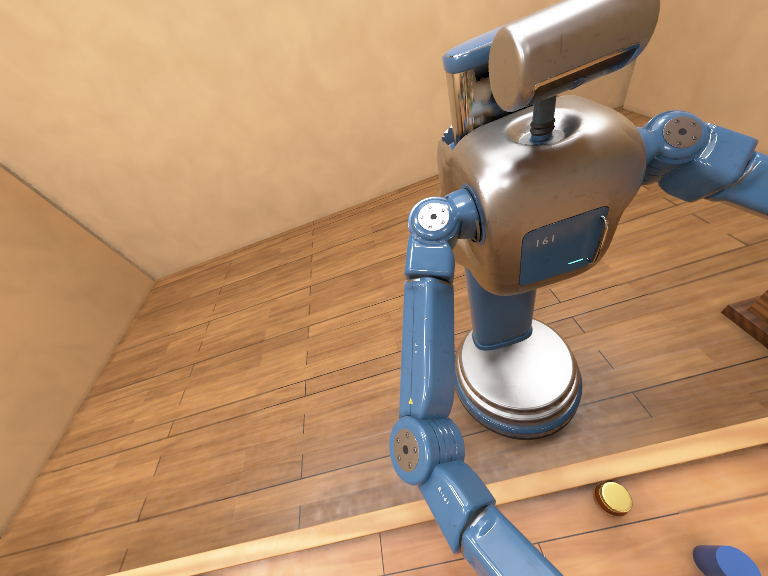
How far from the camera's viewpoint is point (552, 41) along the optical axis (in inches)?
15.41

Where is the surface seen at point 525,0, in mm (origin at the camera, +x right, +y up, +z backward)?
(1182, 2401, -2341)

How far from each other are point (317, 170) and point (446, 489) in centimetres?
317.1

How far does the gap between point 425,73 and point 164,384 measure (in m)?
3.61

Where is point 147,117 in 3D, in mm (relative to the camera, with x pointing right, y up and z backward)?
(-2116, 1525, -2508)

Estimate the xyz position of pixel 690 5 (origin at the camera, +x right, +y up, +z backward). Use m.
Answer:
(2.386, 2.199, -2.183)

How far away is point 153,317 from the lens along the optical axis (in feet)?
10.34

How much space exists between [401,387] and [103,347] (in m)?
3.73

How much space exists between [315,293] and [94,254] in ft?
8.62

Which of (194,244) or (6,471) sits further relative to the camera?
(194,244)

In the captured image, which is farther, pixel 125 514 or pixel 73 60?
pixel 73 60

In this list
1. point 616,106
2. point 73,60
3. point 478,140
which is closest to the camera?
point 478,140

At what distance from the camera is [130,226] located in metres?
3.18

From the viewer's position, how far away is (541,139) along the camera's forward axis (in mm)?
560

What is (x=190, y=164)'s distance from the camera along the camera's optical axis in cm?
282.6

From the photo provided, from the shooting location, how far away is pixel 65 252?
282.1 cm

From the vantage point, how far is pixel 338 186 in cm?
321.7

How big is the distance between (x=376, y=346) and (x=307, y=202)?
2.10 metres

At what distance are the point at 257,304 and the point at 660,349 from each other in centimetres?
296.5

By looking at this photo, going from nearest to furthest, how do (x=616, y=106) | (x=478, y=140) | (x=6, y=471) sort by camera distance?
(x=478, y=140), (x=6, y=471), (x=616, y=106)

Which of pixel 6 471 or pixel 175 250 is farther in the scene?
pixel 175 250

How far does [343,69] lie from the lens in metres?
2.48

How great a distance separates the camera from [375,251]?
2711 mm
